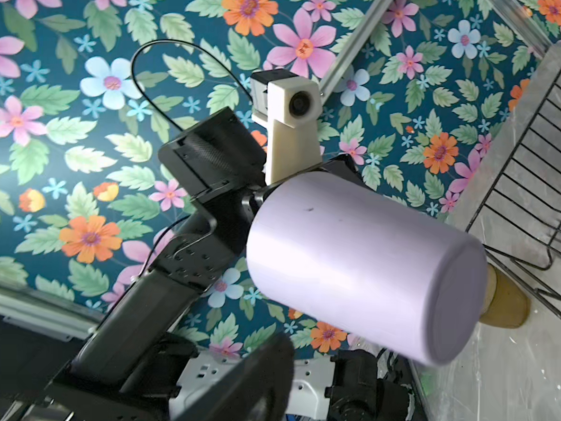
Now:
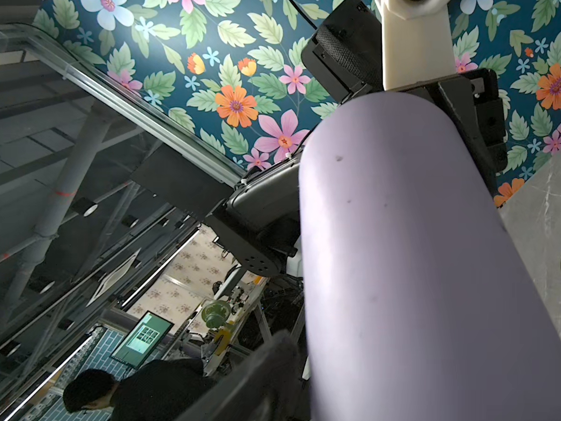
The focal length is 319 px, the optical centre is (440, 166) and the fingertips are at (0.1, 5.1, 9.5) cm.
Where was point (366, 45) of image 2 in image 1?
[233, 145]
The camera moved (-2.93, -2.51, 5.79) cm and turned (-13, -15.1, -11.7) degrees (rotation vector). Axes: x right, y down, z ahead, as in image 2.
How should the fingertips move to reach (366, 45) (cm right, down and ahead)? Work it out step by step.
Match in image 1: (233, 145)
Lens distortion: small, but non-square pixels can throw off triangulation
Depth ≈ 24.6 cm
Right of the camera ≈ -5.7 cm
Down from the camera ≈ -8.7 cm
From the fingertips = (right, down, depth) - fingertips = (-5.7, -8.7, 24.6) - (0.1, 5.1, 9.5) = (-5.8, -13.8, 15.1) cm
If I closed now, would that point be between the fingertips? no
